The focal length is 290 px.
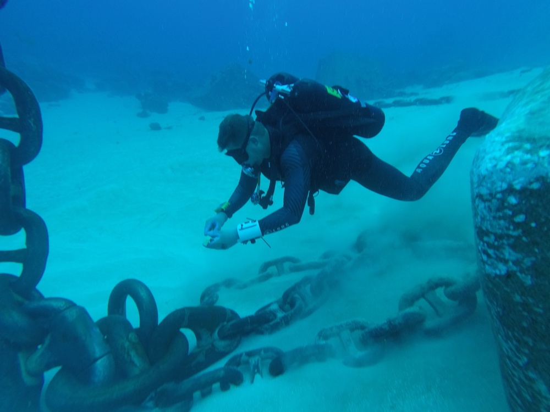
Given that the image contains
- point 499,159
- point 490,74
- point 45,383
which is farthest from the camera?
point 490,74

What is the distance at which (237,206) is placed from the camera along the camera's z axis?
3660 millimetres

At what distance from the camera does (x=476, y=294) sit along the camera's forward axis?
84.7 inches

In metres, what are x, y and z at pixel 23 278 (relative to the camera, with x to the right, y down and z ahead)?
(-2.26, 0.65, 2.62)

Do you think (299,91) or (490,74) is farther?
(490,74)

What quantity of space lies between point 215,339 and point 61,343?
1.22 m

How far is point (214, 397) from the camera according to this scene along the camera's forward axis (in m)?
2.16

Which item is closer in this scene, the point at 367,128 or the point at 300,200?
the point at 300,200

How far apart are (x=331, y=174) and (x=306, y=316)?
153 centimetres

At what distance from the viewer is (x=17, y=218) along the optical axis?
9.28 feet

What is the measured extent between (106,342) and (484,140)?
9.55ft

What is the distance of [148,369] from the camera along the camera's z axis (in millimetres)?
2264

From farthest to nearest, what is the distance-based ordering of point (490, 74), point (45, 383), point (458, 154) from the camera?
point (490, 74) > point (458, 154) > point (45, 383)

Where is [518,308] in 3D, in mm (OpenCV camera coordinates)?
(893, 376, 1070)

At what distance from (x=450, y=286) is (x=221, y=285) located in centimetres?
277

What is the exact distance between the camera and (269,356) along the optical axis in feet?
7.48

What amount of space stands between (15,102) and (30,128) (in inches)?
12.1

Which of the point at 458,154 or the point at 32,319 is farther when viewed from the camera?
the point at 458,154

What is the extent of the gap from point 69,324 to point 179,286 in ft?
6.98

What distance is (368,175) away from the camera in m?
3.55

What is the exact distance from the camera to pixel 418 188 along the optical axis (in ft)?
12.3

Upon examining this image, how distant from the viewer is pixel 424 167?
152 inches

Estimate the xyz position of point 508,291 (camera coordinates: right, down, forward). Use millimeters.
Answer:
(868, 318, 1084)
